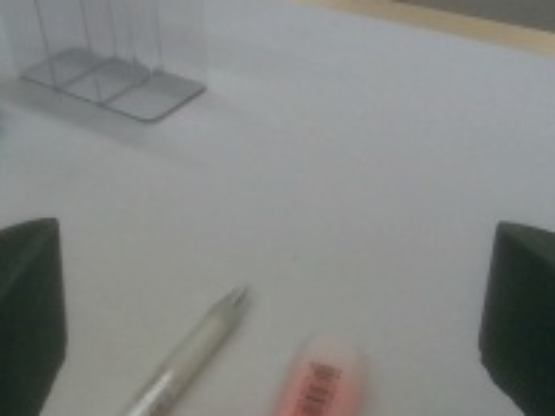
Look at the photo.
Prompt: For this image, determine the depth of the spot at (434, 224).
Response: About 29.8 cm

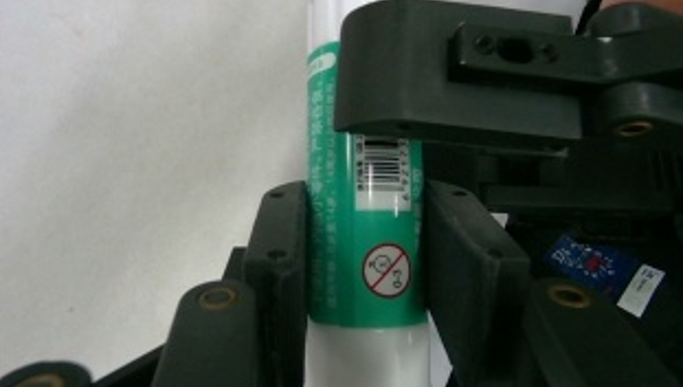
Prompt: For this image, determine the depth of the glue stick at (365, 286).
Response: About 8.3 cm

